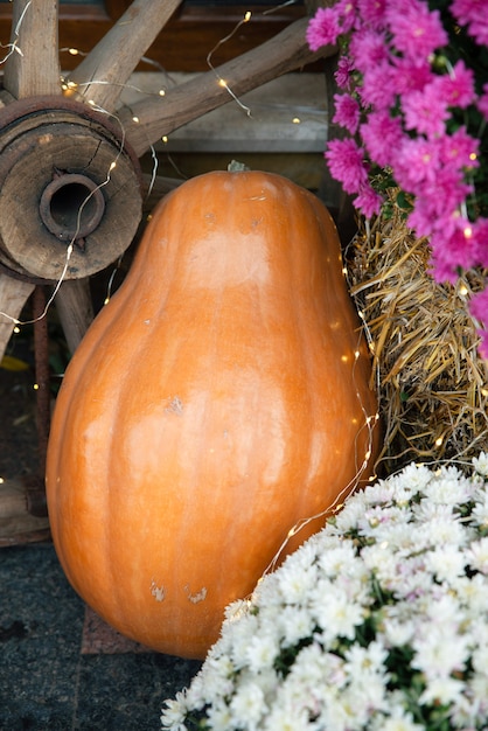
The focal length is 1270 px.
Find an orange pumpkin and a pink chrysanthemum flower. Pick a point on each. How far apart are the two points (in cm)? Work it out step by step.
Orange pumpkin: pixel (208, 410), depth: about 125.4 cm
Pink chrysanthemum flower: pixel (347, 164), depth: about 117.4 cm
Difference in the image plane: about 26.6 cm
Depth difference = 125.4 - 117.4 = 8.0 cm
Total distance = sqrt(difference in the image plane^2 + depth difference^2) = sqrt(26.6^2 + 8.0^2) = 27.8 cm
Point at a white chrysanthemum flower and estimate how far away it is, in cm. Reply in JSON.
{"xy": [439, 651], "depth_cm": 100.5}
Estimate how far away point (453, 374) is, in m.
1.32
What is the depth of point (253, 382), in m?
1.26
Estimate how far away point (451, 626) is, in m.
1.03
